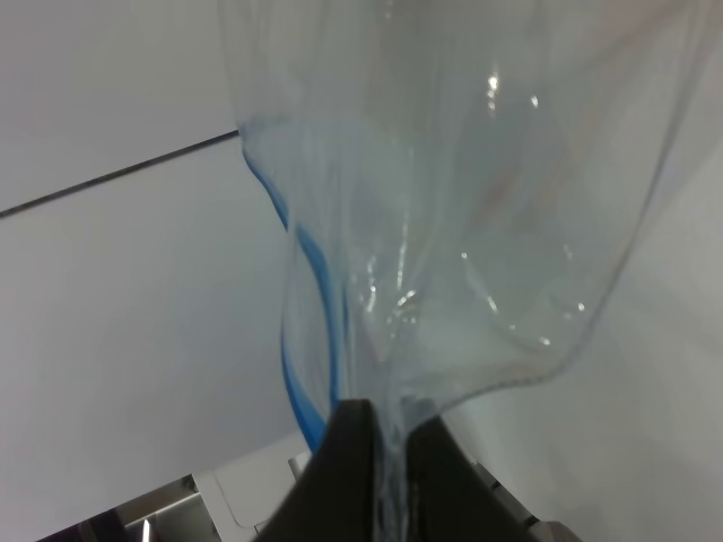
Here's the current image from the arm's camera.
<question>Give me the depth of the point at (153, 296). (in millimetres) Reply in plain English.</question>
<answer>About 634 millimetres from the camera.</answer>
<question>does the point at (241, 503) sit further than 800 millimetres away from the lens</question>
<answer>Yes.</answer>
<question>Roughly how far is the point at (153, 296) from the point at (190, 311) in the actual scene? (in millimetres) Reply in plain English.</question>
<answer>Best guess: 37 millimetres.</answer>
<question>What distance separates the point at (190, 311) from the camera? (in millimetres) Reply in plain English.</question>
<answer>The depth is 651 millimetres.</answer>
<question>What distance is there between the point at (136, 253) and the point at (73, 159)? (in millimetres) Reply in plain English.</question>
<answer>roughly 96 millimetres</answer>
<question>Straight-line distance, the point at (241, 503) to the point at (40, 304)? (in millimetres) Reply in plain English.</question>
<answer>Roughly 869 millimetres.</answer>
<question>Identify whichever of the point at (40, 304) and the point at (595, 366) lies farther from the camera. Reply in plain English.</question>
<answer>The point at (40, 304), by depth.</answer>
<question>Along the viewing direction, how far away is the point at (73, 159)? (in millimetres) Reply in plain English.</question>
<answer>Close to 560 millimetres.</answer>
